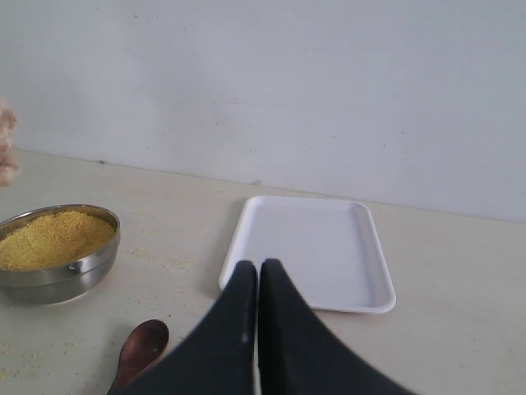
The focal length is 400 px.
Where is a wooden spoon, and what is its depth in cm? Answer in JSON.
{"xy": [145, 345], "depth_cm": 37.7}
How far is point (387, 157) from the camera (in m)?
0.652
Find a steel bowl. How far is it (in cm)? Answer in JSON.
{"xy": [57, 284], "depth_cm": 39.8}
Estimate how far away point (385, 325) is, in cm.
42.1
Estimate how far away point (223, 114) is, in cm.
69.9
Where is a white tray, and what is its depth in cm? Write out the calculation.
Position in the image: (325, 243)
Endpoints: (231, 244), (385, 260)
Size in the image = √((385 − 231)² + (260 − 244)²) = 155 px
Real size ≈ 19.7 cm
Distance from the camera = focal length × real size ÷ size in the image = 400 × 19.7 ÷ 155 = 50.8 cm
